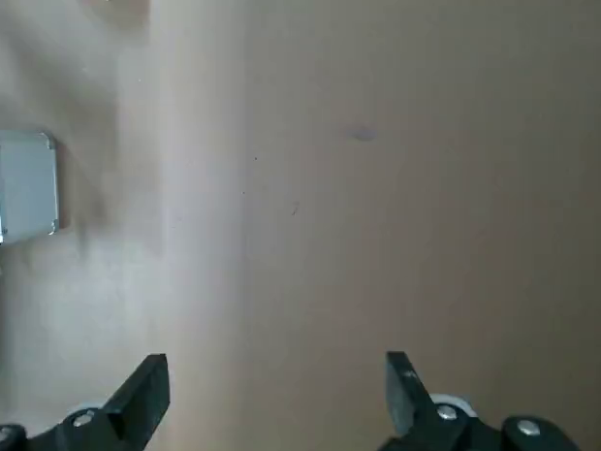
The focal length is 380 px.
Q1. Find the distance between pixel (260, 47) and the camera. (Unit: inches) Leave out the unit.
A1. 21.5

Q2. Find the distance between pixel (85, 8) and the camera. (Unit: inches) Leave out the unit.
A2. 22.0

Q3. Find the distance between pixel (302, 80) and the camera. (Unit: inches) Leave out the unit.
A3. 21.5

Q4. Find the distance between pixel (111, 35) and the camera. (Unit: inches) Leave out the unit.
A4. 22.2

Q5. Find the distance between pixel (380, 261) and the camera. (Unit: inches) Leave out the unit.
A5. 23.0

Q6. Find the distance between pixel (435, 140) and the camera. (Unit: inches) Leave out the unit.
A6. 21.5

